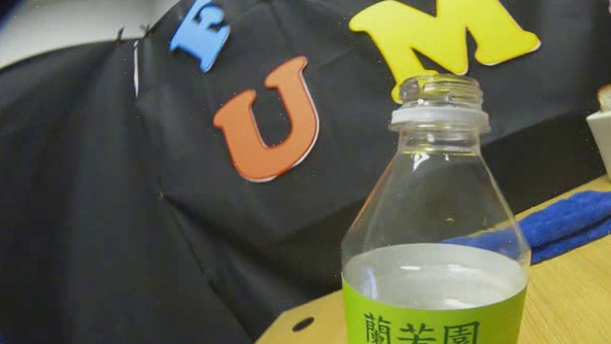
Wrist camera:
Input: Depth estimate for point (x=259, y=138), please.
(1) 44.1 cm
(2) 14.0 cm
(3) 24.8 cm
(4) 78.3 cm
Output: (4) 78.3 cm
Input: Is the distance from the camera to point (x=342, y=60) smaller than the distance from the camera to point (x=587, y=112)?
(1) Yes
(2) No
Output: (2) No
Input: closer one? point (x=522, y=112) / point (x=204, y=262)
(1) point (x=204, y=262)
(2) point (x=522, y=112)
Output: (2) point (x=522, y=112)
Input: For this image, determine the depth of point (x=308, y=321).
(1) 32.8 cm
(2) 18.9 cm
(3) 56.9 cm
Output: (3) 56.9 cm
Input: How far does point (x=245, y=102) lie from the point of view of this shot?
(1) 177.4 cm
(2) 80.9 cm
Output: (2) 80.9 cm
